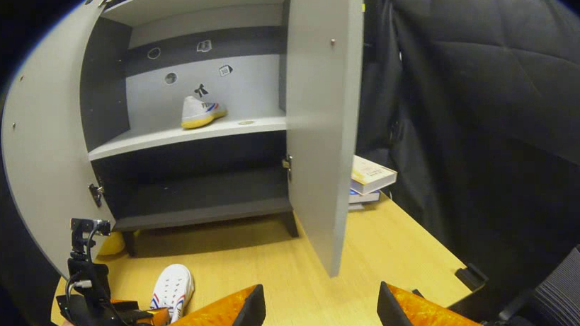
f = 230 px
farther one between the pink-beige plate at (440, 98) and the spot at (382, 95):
not in this picture
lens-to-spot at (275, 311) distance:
13 inches
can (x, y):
not visible
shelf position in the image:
(261, 124)
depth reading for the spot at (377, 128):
40 inches
